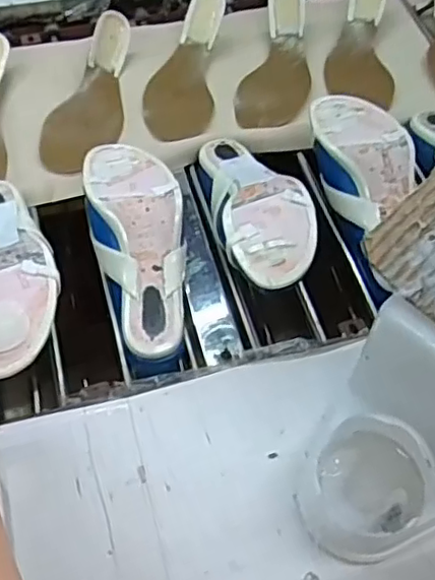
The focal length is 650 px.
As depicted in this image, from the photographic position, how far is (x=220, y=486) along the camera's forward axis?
536 mm

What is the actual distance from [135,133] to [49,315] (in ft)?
1.093

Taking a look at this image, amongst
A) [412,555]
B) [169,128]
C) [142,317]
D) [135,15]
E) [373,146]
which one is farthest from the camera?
[135,15]

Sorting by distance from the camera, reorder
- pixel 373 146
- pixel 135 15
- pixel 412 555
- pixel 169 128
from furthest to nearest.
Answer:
pixel 135 15, pixel 169 128, pixel 373 146, pixel 412 555

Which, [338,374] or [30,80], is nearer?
[338,374]

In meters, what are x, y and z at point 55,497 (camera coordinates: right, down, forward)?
(-0.132, 0.169, 0.528)

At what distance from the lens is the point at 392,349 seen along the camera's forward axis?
1.534ft

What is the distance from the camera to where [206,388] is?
1.908 feet

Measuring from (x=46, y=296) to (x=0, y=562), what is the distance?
0.927ft

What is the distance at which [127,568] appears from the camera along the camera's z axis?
1.637 feet

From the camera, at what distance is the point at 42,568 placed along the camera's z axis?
0.497m

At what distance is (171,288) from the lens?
64.5cm

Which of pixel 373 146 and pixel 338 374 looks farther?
pixel 373 146

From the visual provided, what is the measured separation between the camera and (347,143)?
2.331 ft

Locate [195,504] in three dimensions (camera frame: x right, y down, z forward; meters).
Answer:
(-0.018, 0.174, 0.526)

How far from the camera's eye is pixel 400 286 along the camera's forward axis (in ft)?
1.454

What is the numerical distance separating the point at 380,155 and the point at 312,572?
0.429 m

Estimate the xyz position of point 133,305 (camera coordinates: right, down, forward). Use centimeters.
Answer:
(-8.2, 1.5, 63.3)

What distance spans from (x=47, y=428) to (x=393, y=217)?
33.8 centimetres

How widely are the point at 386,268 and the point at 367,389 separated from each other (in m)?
0.116

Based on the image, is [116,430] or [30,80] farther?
[30,80]

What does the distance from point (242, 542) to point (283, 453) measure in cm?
8.3

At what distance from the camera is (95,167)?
2.291 feet
